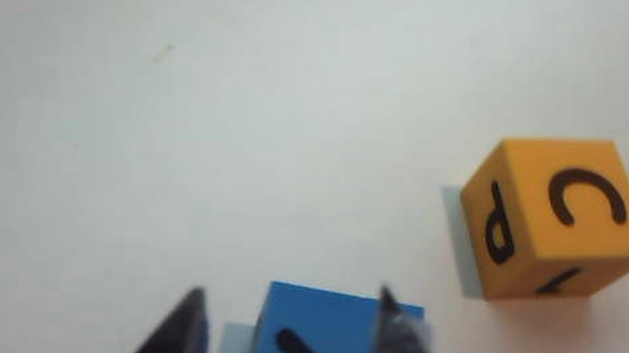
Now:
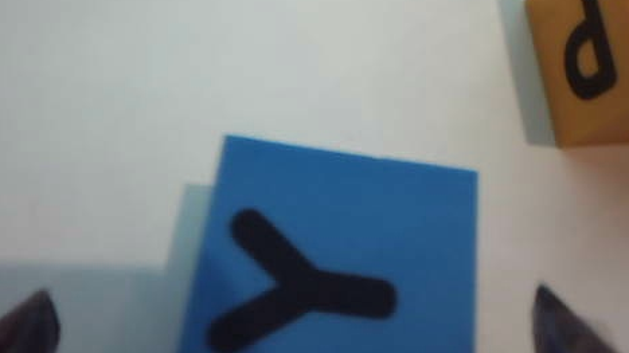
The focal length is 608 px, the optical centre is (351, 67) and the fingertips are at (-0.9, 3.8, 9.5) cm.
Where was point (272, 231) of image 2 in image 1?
[300, 343]
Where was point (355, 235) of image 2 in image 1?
[349, 346]
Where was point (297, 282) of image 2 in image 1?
out of view
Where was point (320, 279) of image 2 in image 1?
out of view
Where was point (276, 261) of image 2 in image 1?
out of view
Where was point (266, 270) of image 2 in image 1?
out of view
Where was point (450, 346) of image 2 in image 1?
out of view
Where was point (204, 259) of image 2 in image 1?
out of view
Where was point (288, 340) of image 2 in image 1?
out of view
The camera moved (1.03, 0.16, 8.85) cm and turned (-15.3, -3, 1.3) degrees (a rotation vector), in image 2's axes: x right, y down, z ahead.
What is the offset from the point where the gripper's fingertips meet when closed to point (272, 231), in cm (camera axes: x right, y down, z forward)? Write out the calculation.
Match in image 1: (300, 343)
Lens distortion: small
With the camera's turn undone = (300, 343) rotated by (15.3, 3, -1.3) degrees = (339, 165)
Disparity in x = 339 - 272 = 67 px
Pixels from centre = 339 - 351 = -12 px
Depth = (focal length * move right - pixels from centre * move ahead) / disparity = (608 * 1.03 - (-12) * 8.85) / 67 = (626.24 - (-106.2)) / 67 = 732.44 / 67 = 10.9 cm
Right of the camera = (x - centre x) * depth / focal length = (272 - 351) * 10.9 / 608 = -1.4 cm
Down from the camera = (y - centre y) * depth / focal length = (231 - 67) * 10.9 / 608 = 2.9 cm
Offset = (right, down, depth) - fingertips = (-1.4, 2.9, 10.9) - (-0.9, 3.8, 9.5) = (-0.5, -0.9, 1.4) cm
If I closed now, would that point be between the fingertips? no
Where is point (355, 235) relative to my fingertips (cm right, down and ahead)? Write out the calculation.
Match in image 1: (349, 346)
Lens distortion: small
With the camera's turn undone = (349, 346) rotated by (15.3, 3, -1.3) degrees = (384, 167)
Disparity in y = 167 - 235 = -68 px
Pixels from centre = 167 - 67 = 100 px
Depth = (focal length * move down - pixels from centre * move ahead) / disparity = (608 * 0.16 - 100 * 8.85) / (-68) = (97.28 - 885) / (-68) = -787.72 / (-68) = 11.6 cm
Right of the camera = (x - centre x) * depth / focal length = (355 - 351) * 11.6 / 608 = 0.1 cm
Down from the camera = (y - centre y) * depth / focal length = (235 - 67) * 11.6 / 608 = 3.2 cm
Offset = (right, down, depth) - fingertips = (0.1, 3.2, 11.6) - (-0.9, 3.8, 9.5) = (1.0, -0.6, 2.1) cm
If I closed now, would that point be between the fingertips? no
